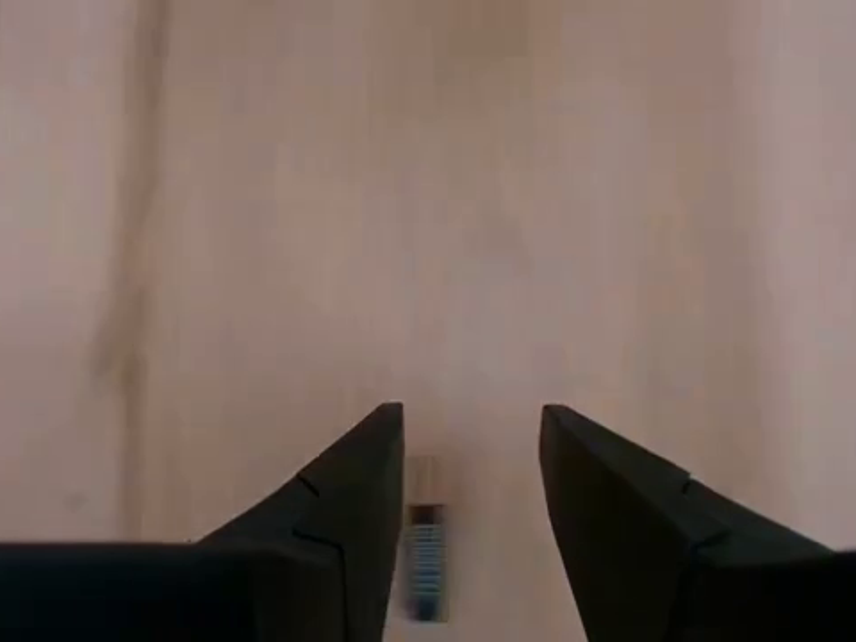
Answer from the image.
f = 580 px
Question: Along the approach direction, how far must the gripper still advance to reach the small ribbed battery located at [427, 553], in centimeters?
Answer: about 3.2cm

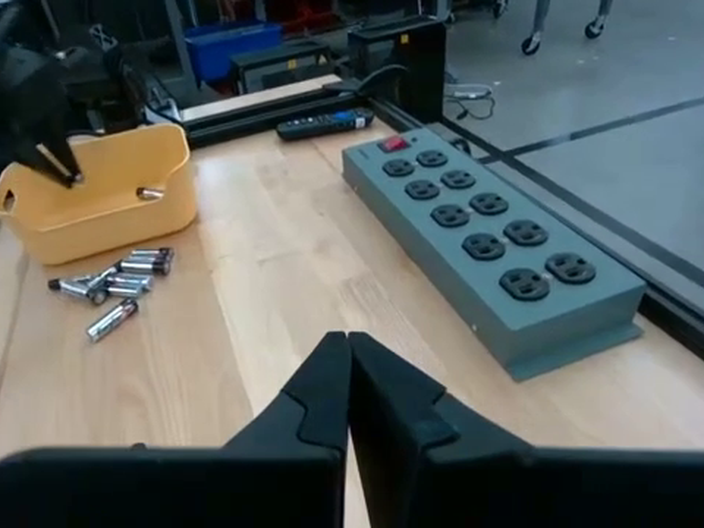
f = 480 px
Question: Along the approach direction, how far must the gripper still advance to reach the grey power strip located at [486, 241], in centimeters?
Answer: about 26.4cm

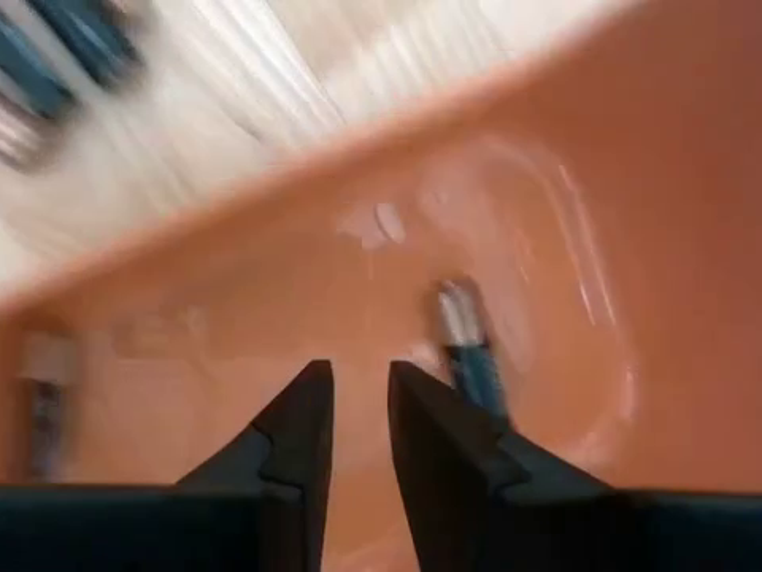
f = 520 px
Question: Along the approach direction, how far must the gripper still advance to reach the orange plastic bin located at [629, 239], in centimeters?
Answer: about 4.4cm

